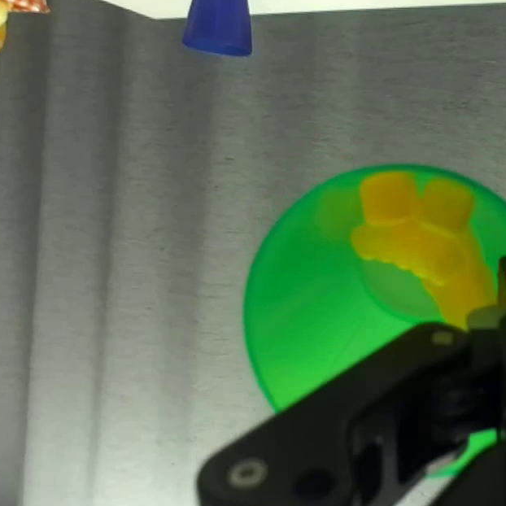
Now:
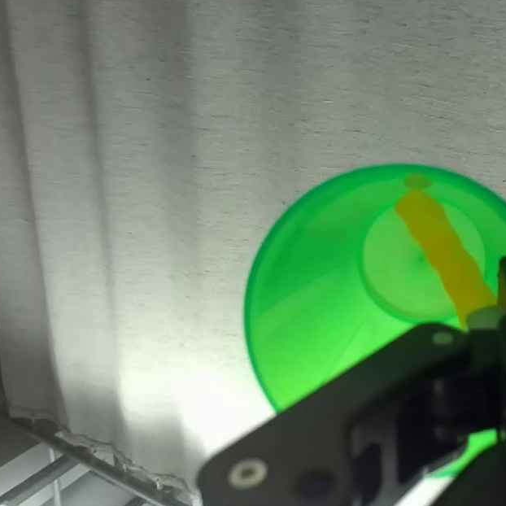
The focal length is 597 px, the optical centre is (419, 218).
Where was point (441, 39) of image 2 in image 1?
hidden
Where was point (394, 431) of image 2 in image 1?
on the gripper
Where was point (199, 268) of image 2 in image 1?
[189, 435]
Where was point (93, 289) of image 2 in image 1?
[77, 455]
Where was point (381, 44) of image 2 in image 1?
hidden
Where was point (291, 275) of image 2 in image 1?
moved
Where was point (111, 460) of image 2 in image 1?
out of view
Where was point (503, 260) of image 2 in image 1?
on the gripper
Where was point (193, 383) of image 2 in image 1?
out of view
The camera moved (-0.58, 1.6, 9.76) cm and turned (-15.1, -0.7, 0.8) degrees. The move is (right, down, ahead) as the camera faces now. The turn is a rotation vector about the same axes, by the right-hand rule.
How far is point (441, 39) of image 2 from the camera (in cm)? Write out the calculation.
Same point in image 1: hidden, so can't triangulate
Estimated depth: about 96.4 cm
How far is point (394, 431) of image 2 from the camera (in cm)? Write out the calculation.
Same point in image 1: it moves with the camera, so can't triangulate
Estimated depth: about 10.7 cm
